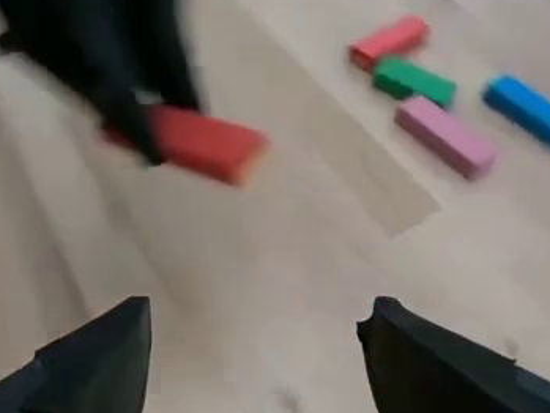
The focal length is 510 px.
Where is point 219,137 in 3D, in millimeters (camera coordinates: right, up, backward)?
(-23, 28, -210)

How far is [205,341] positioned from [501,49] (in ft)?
1.230

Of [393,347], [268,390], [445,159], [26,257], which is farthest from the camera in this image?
[445,159]

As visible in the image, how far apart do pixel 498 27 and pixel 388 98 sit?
6.21 inches

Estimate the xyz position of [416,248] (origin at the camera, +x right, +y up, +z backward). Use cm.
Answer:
(8.9, -2.7, -33.6)

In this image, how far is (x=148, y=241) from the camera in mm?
317

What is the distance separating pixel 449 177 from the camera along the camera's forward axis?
1.239ft

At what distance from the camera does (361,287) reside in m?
0.314

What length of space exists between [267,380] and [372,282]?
9.0cm

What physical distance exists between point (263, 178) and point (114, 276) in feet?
0.404

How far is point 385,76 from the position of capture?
41.8 cm

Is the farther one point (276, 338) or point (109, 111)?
point (276, 338)

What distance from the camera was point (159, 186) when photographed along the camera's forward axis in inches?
13.58

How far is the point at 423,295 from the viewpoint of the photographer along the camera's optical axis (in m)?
0.315

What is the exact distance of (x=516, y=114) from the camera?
415 millimetres

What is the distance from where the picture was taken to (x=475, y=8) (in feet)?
1.692

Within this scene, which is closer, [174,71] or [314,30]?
[174,71]

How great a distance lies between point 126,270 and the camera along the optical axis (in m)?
0.303

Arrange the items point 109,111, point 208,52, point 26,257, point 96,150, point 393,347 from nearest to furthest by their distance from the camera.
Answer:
1. point 393,347
2. point 109,111
3. point 26,257
4. point 96,150
5. point 208,52

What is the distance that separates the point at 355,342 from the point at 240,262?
83mm

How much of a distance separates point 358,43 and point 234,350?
0.285 m

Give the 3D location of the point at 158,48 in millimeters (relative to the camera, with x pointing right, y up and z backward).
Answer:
(-52, 69, -222)

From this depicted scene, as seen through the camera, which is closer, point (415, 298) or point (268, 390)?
point (268, 390)
